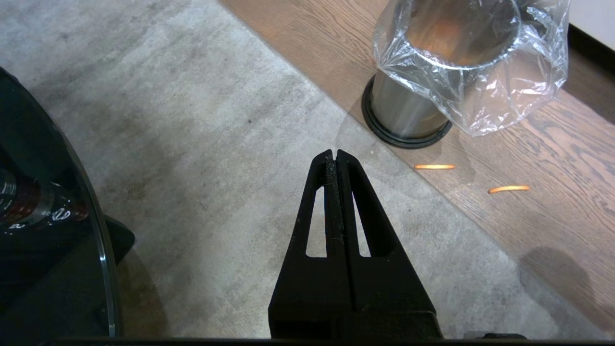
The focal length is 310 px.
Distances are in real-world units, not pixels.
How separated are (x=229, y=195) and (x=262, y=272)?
201 millimetres

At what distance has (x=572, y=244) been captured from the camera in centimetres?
69.3

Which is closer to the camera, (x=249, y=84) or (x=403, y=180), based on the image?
(x=403, y=180)

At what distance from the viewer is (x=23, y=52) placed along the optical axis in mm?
917

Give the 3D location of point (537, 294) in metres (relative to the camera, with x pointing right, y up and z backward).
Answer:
(0.498, -0.247, -0.668)

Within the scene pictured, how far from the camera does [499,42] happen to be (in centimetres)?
52.2

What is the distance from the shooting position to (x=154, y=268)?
28.33 inches

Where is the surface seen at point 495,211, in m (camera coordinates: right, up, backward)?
(0.439, -0.073, -0.722)

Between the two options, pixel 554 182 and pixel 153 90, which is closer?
pixel 554 182

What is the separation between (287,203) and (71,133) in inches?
24.18

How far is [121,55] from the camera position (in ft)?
2.932

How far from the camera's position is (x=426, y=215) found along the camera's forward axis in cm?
72.5

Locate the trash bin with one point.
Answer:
[422, 103]

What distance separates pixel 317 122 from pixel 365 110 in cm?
12.7

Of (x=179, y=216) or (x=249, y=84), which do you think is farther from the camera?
(x=249, y=84)

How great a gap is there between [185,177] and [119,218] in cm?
18.5

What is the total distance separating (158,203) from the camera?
761mm

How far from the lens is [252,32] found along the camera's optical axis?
0.896m
